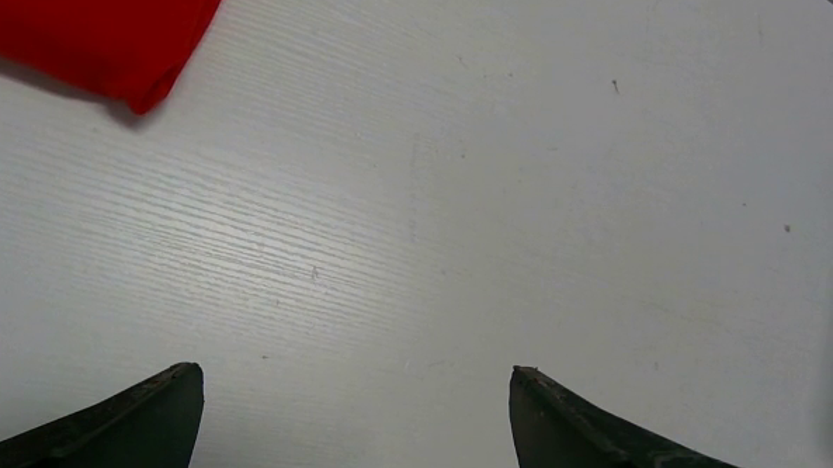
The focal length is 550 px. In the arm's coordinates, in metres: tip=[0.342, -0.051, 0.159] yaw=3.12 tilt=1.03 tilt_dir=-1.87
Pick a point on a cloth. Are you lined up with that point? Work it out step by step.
Cloth: at (117, 35)
Where the gripper would land if it went straight down: (248, 370)
Offset right in the image ≈ -0.067 m
Offset up in the image ≈ 0.148 m
Image right, in the arm's axes = (cos(yaw), sin(yaw)) = (cos(3.12), sin(3.12)) = (-1.000, 0.022)
Image up, in the arm's axes = (-sin(yaw), cos(yaw)) = (-0.022, -1.000)
Move = offset right · image right + offset up · image up = -0.067 · (-1.000, 0.022) + 0.148 · (-0.022, -1.000) = (0.064, -0.149) m
New position = tip + move = (0.342, -0.051) + (0.064, -0.149) = (0.406, -0.200) m
Distance to move = √(0.064² + (-0.149)²) = 0.162 m
Lined up (within 0.02 m)? 0.162 ≥ 0.02, so no
